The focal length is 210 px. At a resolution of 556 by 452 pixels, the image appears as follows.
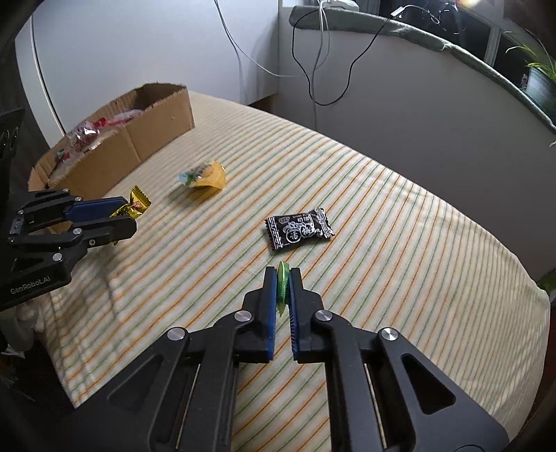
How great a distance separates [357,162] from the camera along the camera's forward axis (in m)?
0.224

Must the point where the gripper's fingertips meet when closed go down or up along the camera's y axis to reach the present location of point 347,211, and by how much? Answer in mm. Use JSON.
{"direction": "up", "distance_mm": 44}

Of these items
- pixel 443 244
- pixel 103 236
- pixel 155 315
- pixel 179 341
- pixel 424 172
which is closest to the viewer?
pixel 179 341

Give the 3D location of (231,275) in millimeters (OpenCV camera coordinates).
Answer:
(-35, 41, 152)

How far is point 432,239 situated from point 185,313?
8.65 inches

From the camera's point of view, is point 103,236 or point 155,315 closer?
point 103,236

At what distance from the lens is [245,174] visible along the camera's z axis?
0.698ft

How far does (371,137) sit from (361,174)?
40.8 cm

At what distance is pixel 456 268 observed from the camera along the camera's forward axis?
0.145 meters

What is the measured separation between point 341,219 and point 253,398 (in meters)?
0.156

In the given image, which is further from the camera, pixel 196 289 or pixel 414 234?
pixel 414 234

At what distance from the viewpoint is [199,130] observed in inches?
10.65

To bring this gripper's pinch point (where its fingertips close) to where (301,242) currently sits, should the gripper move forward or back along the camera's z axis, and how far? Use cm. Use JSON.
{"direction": "forward", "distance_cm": 3.9}

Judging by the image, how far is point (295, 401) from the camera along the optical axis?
9.9 centimetres

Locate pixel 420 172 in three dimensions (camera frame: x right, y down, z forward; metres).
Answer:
(0.389, -0.130, 0.489)

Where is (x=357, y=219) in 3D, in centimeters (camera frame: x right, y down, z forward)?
(6.9, 0.0, 18.1)

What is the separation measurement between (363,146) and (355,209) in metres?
0.470

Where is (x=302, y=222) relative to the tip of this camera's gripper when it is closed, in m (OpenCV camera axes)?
(0.017, -0.035, 0.041)

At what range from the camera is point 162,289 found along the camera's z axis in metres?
0.141

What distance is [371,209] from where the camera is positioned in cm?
18.6

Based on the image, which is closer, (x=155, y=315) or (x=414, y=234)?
(x=155, y=315)

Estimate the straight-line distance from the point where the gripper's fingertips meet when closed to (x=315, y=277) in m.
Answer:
0.034

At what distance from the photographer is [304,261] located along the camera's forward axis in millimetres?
159

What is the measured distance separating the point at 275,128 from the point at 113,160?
8.19 inches

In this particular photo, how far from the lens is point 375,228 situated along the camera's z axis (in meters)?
0.175

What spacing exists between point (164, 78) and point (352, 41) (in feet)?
1.485

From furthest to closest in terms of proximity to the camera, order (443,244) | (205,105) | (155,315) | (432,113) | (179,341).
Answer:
(432,113), (205,105), (443,244), (155,315), (179,341)
